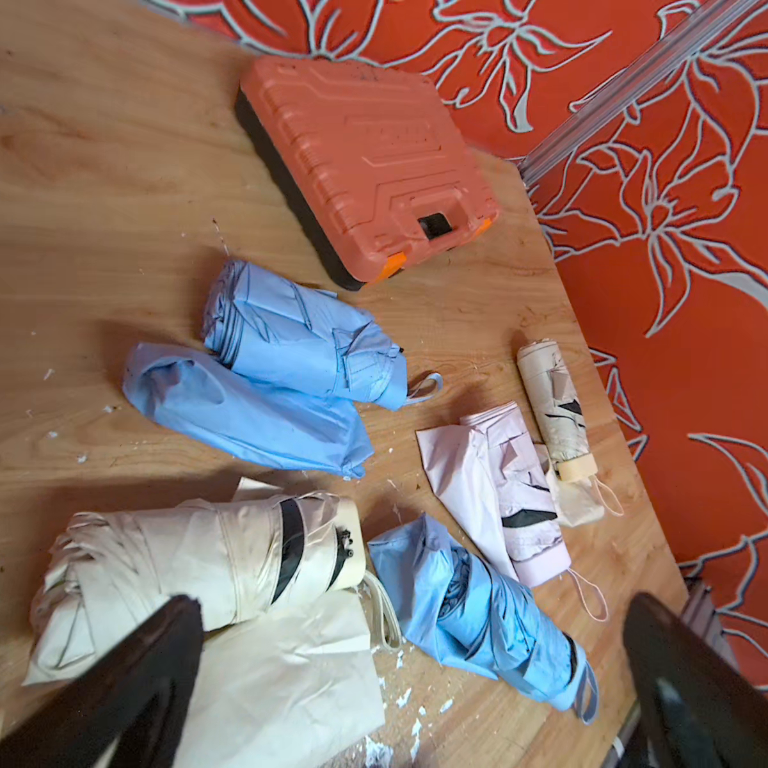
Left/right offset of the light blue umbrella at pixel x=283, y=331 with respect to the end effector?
8.6cm left

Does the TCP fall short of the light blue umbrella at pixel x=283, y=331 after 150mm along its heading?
Yes

